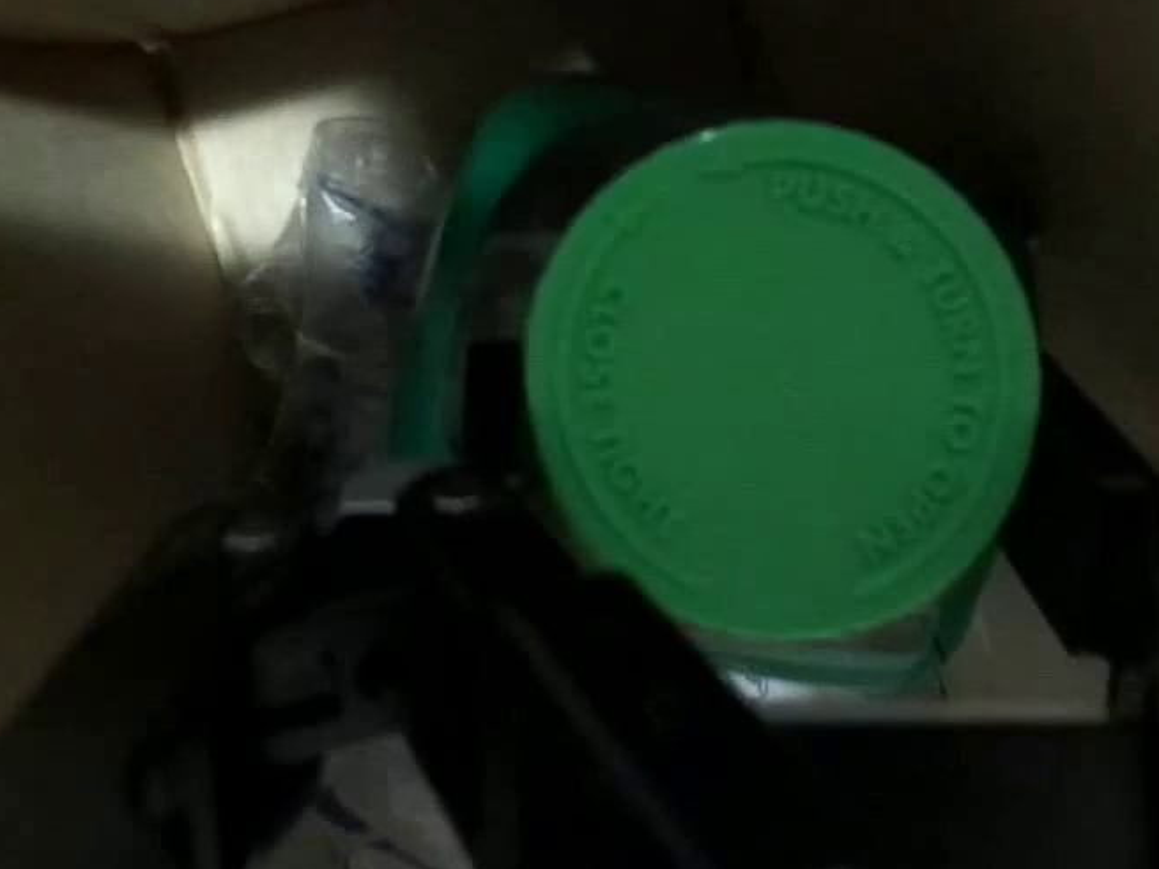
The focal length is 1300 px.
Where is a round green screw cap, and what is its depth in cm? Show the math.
Location: (779, 333)
Edges: (782, 121), (782, 638)
Span in the image = 638 - 121 = 517 px
Actual span ~ 5.6 cm
Depth = focal length * actual span / span in the image = 1300 * 5.6 / 517 = 14.1 cm
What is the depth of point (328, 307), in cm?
34.4
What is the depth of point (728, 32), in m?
0.350
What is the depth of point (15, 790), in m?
0.086
